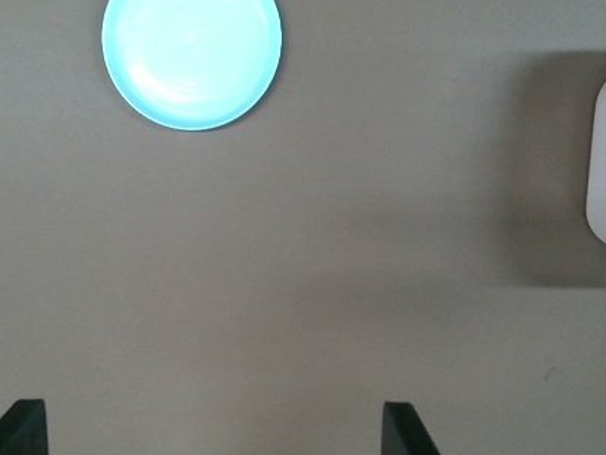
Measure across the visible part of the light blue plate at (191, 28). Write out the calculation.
Physical size ~ 18.5 cm
Edges: (101, 38), (280, 38)
Size in the image = 280 - 101 = 179 px
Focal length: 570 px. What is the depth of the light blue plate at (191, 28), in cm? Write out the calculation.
Distance from the camera = focal length * physical size / size in the image = 570 * 18.5 / 179 = 58.9 cm
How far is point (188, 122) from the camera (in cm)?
60.0
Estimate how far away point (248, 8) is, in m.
0.58
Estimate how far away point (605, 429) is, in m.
0.66
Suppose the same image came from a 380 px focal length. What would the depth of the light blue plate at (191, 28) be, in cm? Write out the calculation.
Distance from the camera = focal length * physical size / size in the image = 380 * 18.5 / 179 = 39.3 cm
